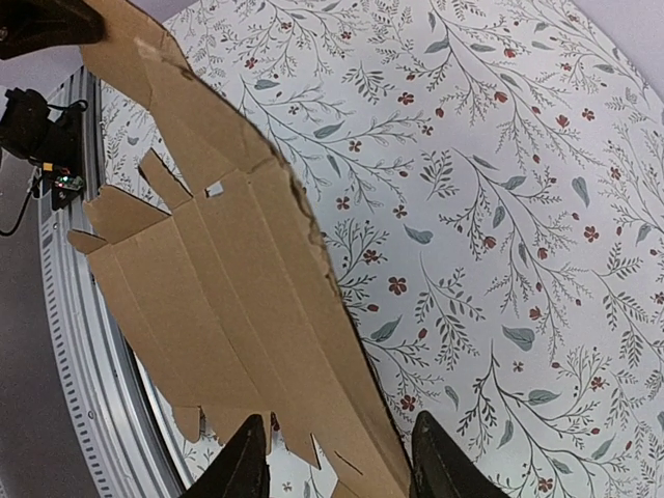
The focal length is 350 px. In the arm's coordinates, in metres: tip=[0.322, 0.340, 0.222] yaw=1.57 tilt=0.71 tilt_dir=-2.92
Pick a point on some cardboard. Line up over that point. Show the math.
Cardboard: at (213, 344)
Going straight down, the gripper lands at: (382, 367)
Offset right in the image ~ -0.123 m
Offset up in the image ~ 0.021 m
Image right, in the arm's axes = (cos(yaw), sin(yaw)) = (cos(1.57), sin(1.57)) = (0.001, 1.000)
Image up, in the arm's axes = (-sin(yaw), cos(yaw)) = (-1.000, 0.001)
Move = offset right * image right + offset up * image up = -0.123 * (0.001, 1.000) + 0.021 * (-1.000, 0.001) = (-0.021, -0.123) m
New position = tip + move = (0.322, 0.340) + (-0.021, -0.123) = (0.301, 0.217) m
Distance to move = sqrt((-0.021)**2 + (-0.123)**2) = 0.125 m
Lined up already (within 0.02 m)? 0.125 >= 0.02, so no
